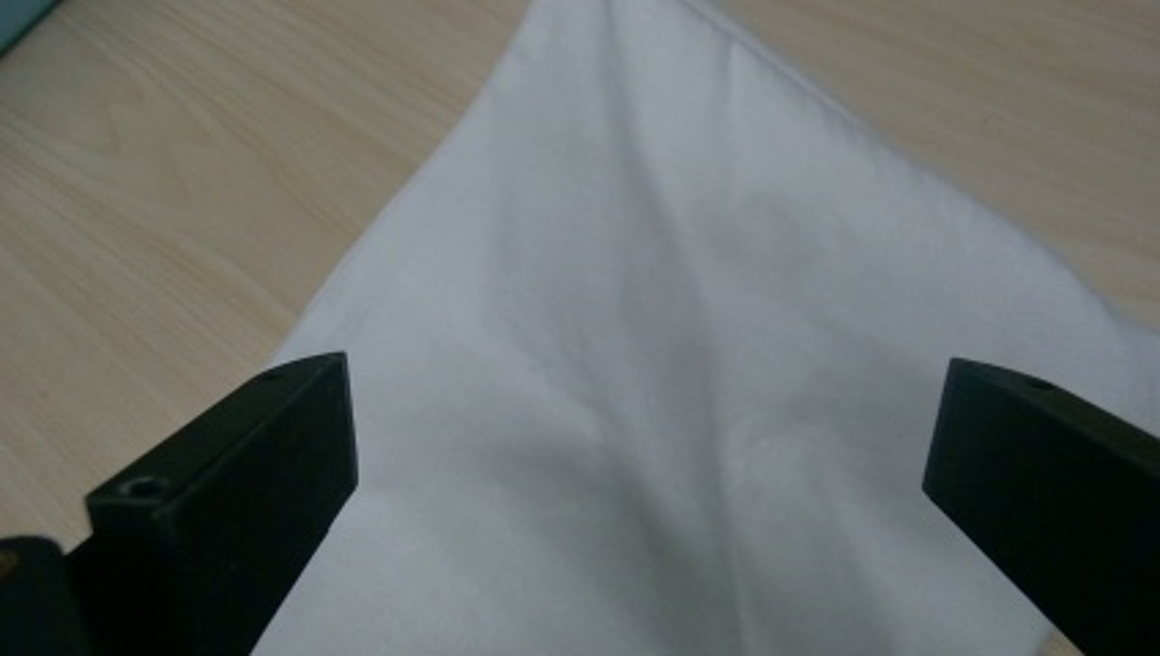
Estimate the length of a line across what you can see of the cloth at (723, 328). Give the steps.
Actual size ≈ 20.4 cm
Edge pixels: (296, 328), (1142, 328)
Size in the image = 1142 - 296 = 846 px
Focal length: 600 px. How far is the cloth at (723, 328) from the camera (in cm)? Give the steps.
Distance from the camera = focal length × actual size / size in the image = 600 × 20.4 / 846 = 14.5 cm
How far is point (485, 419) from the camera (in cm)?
14.2
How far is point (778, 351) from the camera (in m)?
0.139
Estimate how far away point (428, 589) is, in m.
0.131
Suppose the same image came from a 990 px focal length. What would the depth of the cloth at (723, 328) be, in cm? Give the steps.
Distance from the camera = focal length × actual size / size in the image = 990 × 20.4 / 846 = 23.9 cm
